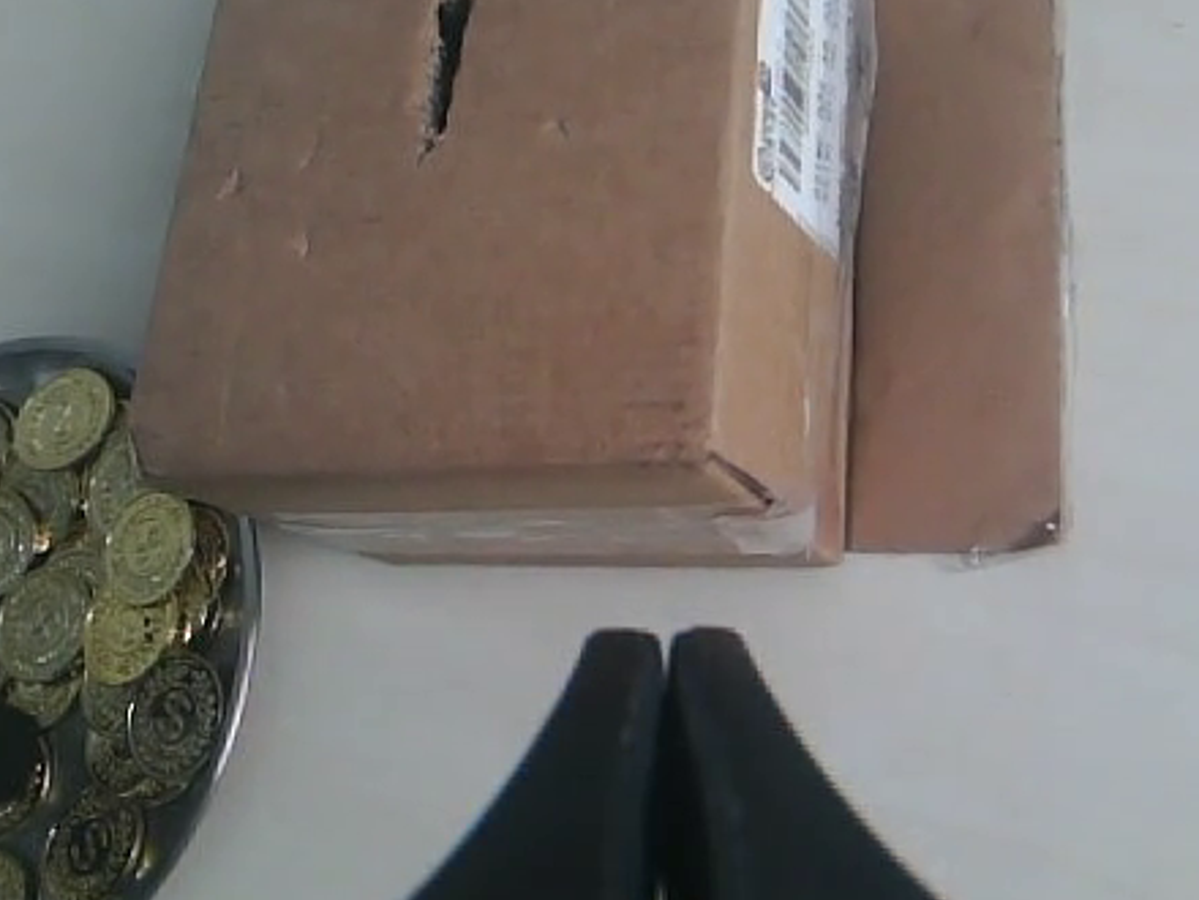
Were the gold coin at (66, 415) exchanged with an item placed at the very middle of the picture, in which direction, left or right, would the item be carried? Left
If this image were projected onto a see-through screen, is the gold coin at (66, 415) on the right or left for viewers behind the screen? Right
